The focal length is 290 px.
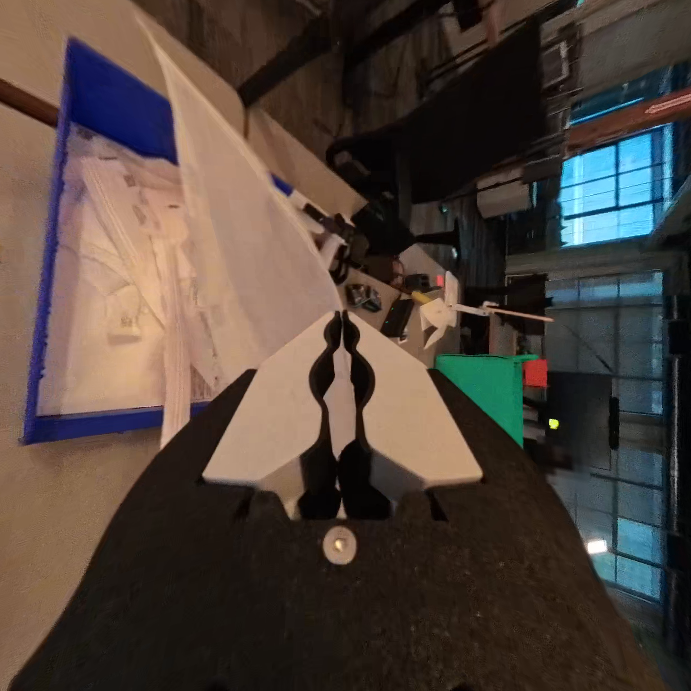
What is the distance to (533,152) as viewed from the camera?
2.679m

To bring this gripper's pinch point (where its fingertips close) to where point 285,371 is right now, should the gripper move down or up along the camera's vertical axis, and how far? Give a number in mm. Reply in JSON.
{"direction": "down", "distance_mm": 24}

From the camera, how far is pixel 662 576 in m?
4.611

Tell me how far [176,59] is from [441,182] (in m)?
1.005

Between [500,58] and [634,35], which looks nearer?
[500,58]

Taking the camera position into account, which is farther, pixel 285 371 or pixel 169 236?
pixel 169 236

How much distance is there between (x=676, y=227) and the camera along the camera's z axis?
183.19 inches

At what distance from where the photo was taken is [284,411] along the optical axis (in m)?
0.080

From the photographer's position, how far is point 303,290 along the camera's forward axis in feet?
0.509

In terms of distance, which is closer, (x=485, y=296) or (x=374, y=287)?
(x=374, y=287)

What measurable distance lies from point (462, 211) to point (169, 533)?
4578 mm

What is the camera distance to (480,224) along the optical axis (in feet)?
15.448

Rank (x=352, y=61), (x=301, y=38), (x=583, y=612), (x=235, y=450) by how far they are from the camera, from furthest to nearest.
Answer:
(x=352, y=61) > (x=301, y=38) > (x=235, y=450) > (x=583, y=612)

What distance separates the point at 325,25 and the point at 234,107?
16.2 cm

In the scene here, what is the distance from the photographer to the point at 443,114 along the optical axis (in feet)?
2.758

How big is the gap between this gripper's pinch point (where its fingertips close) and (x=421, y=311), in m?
0.875

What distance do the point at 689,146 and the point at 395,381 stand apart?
6.133 m

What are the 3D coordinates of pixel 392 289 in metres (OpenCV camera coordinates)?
(0.131, -0.156, 0.814)

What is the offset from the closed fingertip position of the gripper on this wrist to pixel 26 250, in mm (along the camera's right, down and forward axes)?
(-278, -68, 101)

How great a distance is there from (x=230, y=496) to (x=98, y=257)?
29.4 centimetres

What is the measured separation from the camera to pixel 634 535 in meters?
4.936

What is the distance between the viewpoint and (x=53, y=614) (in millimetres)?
268

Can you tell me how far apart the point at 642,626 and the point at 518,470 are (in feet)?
25.820

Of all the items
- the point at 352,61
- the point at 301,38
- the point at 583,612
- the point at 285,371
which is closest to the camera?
the point at 583,612

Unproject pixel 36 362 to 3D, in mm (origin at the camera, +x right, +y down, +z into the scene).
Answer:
(-209, 11, 196)

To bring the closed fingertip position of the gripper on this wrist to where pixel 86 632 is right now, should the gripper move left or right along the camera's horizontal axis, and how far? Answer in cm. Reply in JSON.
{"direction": "left", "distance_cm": 3.8}

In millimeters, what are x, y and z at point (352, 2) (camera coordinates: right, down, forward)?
(8, -368, 311)
